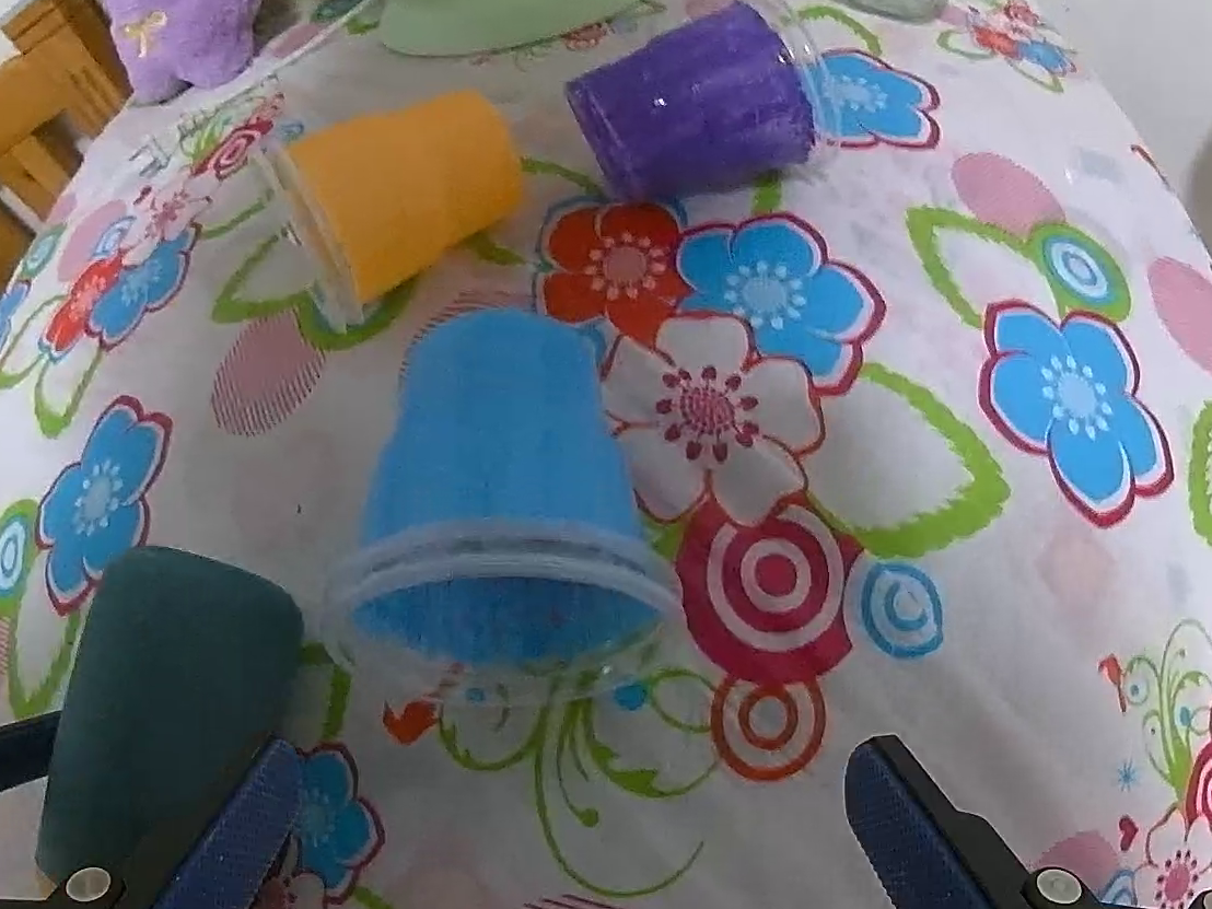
- Please report the distance between the lens and the tipped blue cup. Tell me briefly.
- 12.0 cm, roughly.
- will need to grip the tipped blue cup, how wide is it
Tell me briefly.
- Best guess: 5.9 cm.
- wondering how long the tipped blue cup is
Tell me briefly.
- It's 9.0 cm long.
